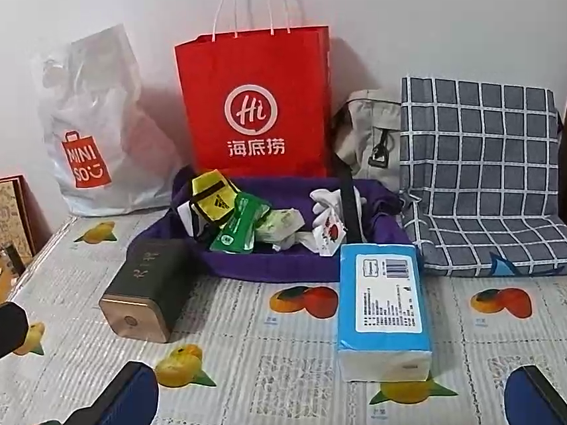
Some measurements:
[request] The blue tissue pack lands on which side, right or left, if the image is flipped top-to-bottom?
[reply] right
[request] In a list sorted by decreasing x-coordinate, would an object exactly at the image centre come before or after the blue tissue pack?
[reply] after
